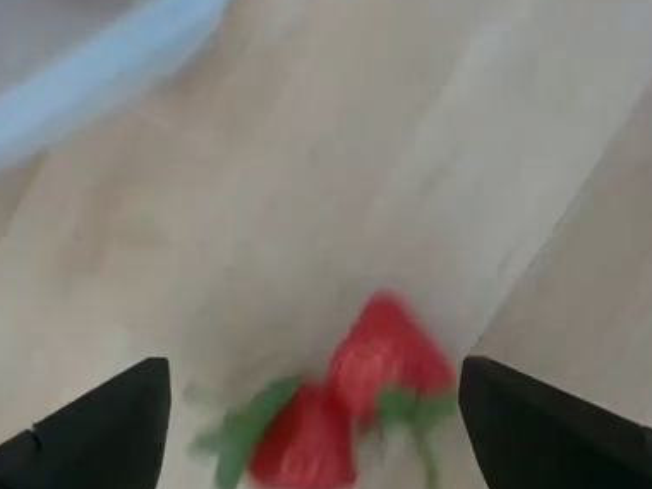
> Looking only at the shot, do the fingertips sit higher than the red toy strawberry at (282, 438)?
Yes.
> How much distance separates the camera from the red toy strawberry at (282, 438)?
From the look of it, the red toy strawberry at (282, 438) is 138 mm from the camera.
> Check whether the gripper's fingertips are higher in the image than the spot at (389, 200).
No.
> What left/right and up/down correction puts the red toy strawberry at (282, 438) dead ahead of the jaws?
For the TCP to aim directly at the red toy strawberry at (282, 438), the required in-plane correction is 7 mm left and 27 mm down.
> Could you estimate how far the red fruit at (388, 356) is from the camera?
The red fruit at (388, 356) lies at roughly 133 mm from the camera.
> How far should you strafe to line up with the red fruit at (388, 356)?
The side-to-side move that centers the gripper on the red fruit at (388, 356) is 19 mm right.
